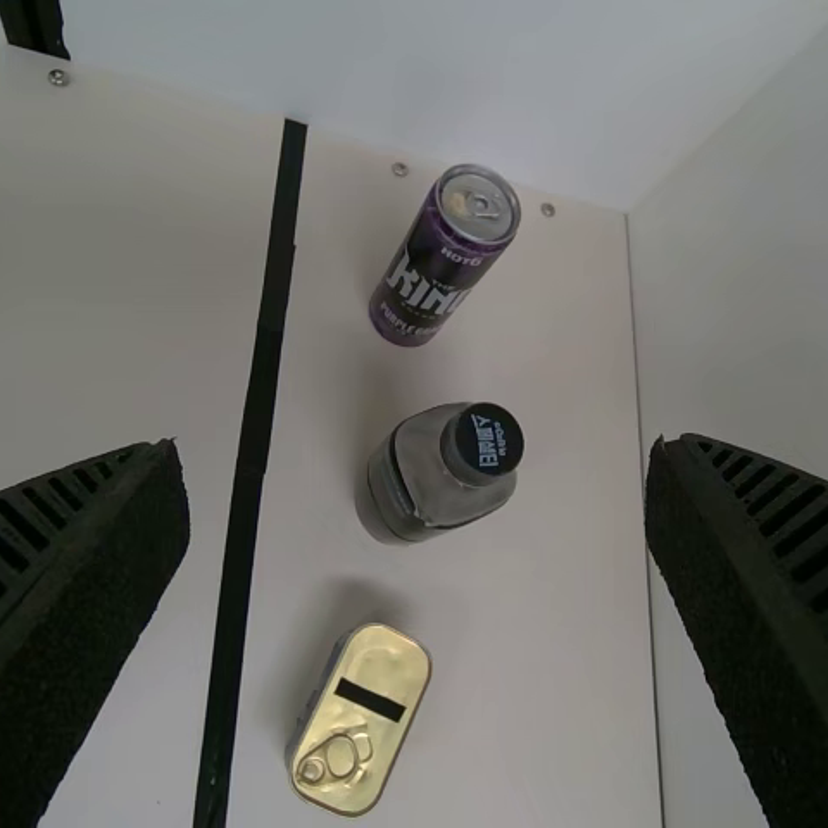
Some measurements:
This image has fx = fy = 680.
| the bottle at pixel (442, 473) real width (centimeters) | 6.4 |
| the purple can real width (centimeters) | 5.2 |
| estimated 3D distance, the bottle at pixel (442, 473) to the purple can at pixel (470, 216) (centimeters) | 15.3 |
